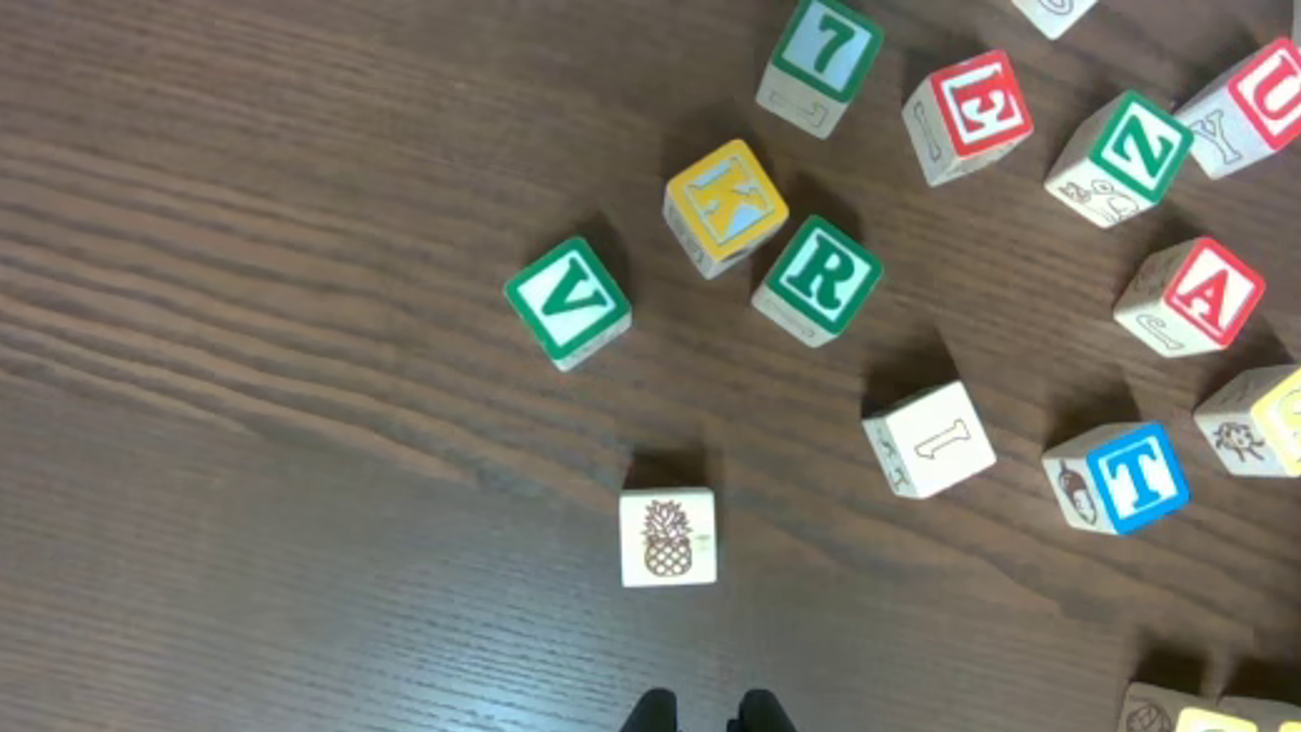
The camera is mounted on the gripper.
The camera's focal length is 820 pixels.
If the pineapple cube seen at (670, 515) were slid straight toward the plain cube seen at (930, 440), would it move right or left across the image? right
To push the plain cube seen at (930, 440) closer to the pineapple cube seen at (670, 515), which way in the camera image should the gripper shove it, left or right? left
If each object's y is its pixel distance from the top edge of the image, which is farther from zero, the yellow-faced cube seen at (725, 208) or the pineapple cube seen at (670, 515)? the pineapple cube
